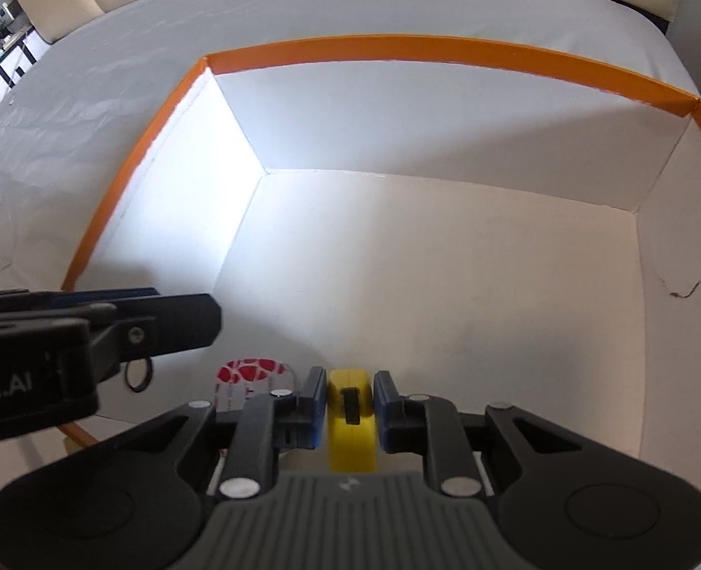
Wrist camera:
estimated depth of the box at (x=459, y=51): 15 cm
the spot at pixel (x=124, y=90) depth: 42 cm
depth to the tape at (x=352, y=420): 12 cm
